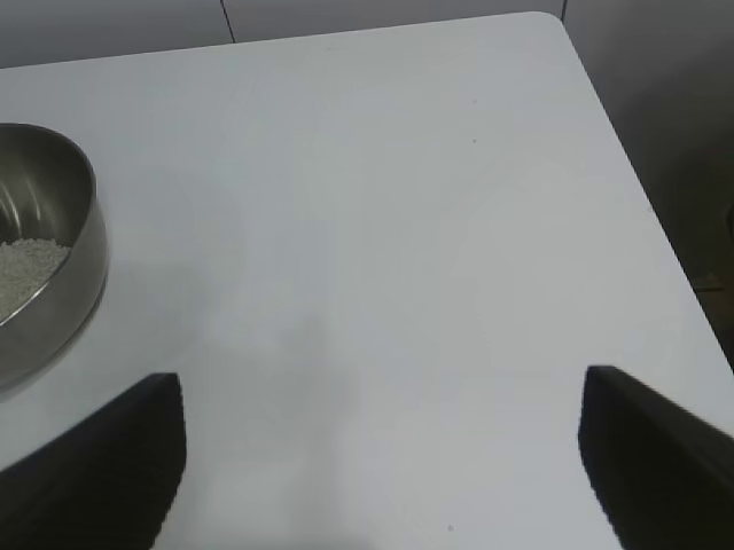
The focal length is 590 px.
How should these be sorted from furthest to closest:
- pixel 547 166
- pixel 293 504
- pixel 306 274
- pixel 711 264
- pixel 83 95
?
pixel 711 264, pixel 83 95, pixel 547 166, pixel 306 274, pixel 293 504

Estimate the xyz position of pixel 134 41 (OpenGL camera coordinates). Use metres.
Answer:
(-0.264, 0.248, -0.665)

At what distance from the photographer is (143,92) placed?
0.581m

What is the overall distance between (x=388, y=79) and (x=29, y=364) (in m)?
0.388

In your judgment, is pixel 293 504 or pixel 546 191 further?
pixel 546 191

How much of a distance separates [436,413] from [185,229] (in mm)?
243

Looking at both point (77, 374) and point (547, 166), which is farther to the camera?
point (547, 166)

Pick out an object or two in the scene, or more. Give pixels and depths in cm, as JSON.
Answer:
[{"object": "bowl", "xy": [45, 253], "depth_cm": 44.2}]

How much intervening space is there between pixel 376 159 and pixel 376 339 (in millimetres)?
177

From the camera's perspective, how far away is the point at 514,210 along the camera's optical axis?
45.6 centimetres

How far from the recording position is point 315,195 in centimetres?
47.7

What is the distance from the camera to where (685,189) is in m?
0.950

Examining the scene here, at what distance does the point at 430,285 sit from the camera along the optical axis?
41.5 centimetres

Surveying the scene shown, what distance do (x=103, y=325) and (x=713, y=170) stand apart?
35.62 inches

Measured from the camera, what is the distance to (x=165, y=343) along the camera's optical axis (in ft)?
1.305

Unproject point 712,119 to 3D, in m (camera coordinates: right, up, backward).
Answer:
(0.484, 0.202, -0.842)

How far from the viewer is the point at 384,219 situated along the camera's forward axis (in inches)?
17.97

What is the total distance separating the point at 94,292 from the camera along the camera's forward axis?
0.399 meters
